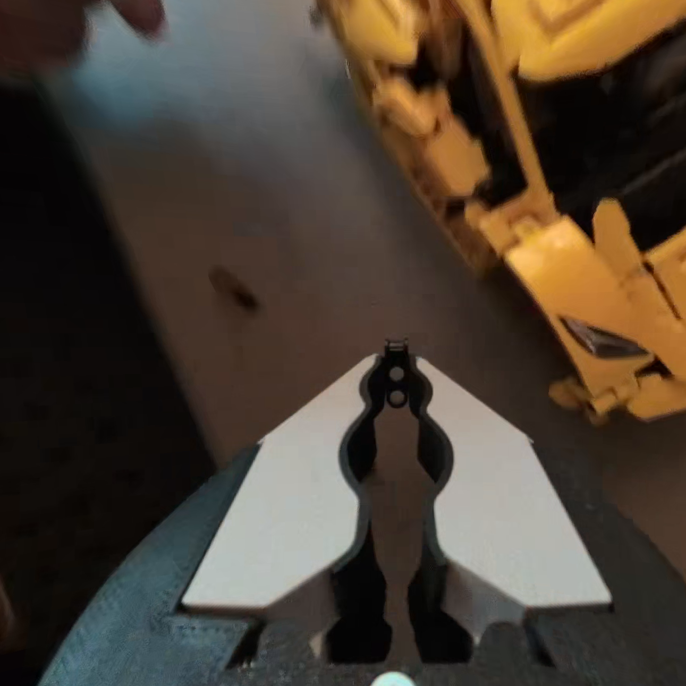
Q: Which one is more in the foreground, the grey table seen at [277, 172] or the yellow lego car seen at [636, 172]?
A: It looks like the yellow lego car is nearer.
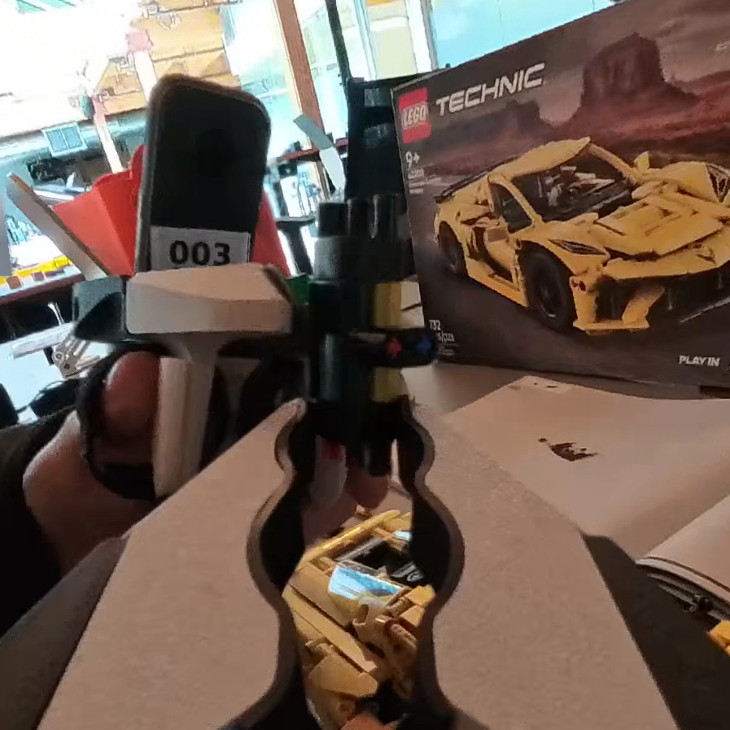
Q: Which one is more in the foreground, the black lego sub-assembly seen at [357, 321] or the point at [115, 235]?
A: It looks like the black lego sub-assembly seen at [357, 321] is nearer.
